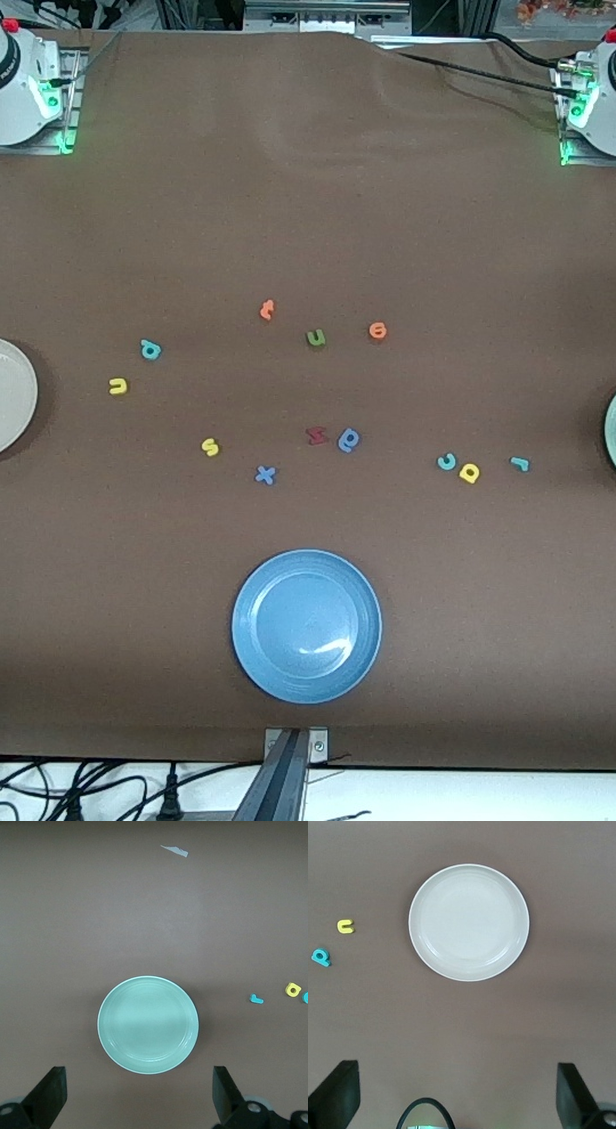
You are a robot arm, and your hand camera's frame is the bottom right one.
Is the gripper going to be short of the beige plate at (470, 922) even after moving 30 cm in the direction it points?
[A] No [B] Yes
[B]
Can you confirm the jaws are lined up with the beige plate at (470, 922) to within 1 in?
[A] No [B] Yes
[A]
